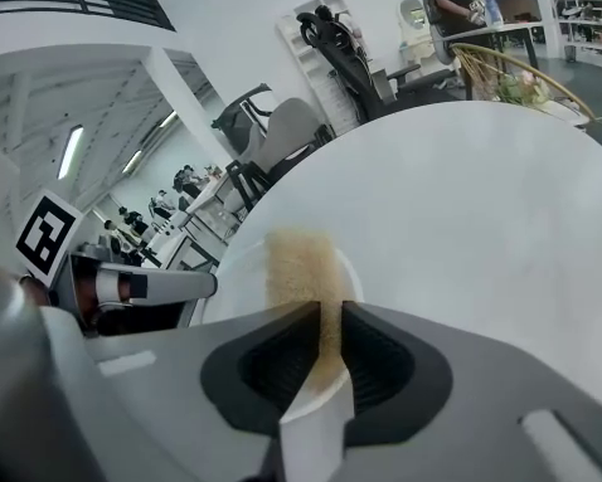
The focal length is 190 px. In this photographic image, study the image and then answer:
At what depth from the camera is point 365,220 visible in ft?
0.674

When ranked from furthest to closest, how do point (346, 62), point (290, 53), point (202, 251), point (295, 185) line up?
1. point (290, 53)
2. point (202, 251)
3. point (346, 62)
4. point (295, 185)

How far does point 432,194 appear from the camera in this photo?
16.6cm

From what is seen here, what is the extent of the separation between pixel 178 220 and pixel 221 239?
86.71 inches

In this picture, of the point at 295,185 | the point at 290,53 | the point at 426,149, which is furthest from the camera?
the point at 290,53

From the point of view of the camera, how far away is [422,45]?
1.526 m

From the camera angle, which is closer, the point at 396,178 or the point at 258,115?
the point at 396,178

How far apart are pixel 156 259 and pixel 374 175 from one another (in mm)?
1492

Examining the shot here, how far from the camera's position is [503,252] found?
9.6 cm

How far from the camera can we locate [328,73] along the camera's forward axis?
78.44 inches

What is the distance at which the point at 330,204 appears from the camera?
0.258m

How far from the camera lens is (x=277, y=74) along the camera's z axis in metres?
2.237

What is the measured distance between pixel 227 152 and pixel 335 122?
1.586m

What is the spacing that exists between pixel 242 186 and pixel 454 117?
1148 mm

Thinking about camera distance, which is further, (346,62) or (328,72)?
(328,72)

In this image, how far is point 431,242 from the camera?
14.4cm

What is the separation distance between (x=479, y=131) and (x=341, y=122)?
108.46 inches

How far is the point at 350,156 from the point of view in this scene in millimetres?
291

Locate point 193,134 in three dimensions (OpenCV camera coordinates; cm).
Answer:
(-145.0, -132.1, 212.3)

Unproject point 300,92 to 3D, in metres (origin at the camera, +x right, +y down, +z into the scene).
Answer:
(-0.079, -2.242, 2.389)

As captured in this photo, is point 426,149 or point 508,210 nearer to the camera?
point 508,210

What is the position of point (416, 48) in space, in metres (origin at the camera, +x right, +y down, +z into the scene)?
(1.610, -2.797, 1.600)

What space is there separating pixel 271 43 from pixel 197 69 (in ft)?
6.430
